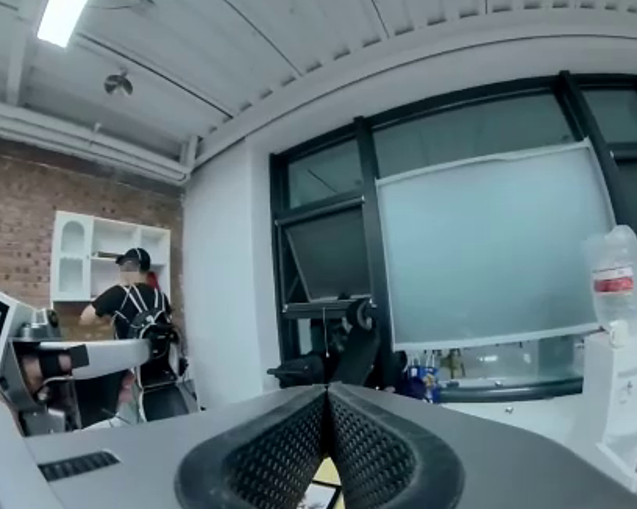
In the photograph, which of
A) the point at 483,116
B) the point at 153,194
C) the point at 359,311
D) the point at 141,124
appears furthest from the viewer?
the point at 153,194

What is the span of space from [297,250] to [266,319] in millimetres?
655

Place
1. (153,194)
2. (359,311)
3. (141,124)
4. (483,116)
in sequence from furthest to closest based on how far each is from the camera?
(153,194)
(141,124)
(483,116)
(359,311)

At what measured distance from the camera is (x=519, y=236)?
3.924 ft

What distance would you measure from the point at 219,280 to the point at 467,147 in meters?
2.26

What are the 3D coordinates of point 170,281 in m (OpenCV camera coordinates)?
(-1.515, 0.265, 2.226)

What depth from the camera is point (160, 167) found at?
1987mm

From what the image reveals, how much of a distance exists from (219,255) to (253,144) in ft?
3.39

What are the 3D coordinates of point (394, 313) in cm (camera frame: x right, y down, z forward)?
(52.5, 40.6, 156.2)

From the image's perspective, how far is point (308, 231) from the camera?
2004 millimetres

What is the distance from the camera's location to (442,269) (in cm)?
142.9

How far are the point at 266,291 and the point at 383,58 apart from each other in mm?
1932

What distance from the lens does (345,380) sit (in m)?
1.13

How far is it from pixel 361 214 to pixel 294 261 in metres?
0.76

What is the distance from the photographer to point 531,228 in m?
1.16

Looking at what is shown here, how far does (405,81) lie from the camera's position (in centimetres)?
138.7

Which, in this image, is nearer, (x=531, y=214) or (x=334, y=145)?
(x=531, y=214)

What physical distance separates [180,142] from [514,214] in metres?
3.02

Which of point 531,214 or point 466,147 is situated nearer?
point 531,214

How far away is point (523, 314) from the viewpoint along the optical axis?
44.71 inches

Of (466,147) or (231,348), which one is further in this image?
(231,348)

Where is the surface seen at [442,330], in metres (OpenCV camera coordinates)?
(0.811, 0.493, 1.385)

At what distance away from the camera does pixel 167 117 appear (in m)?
1.85
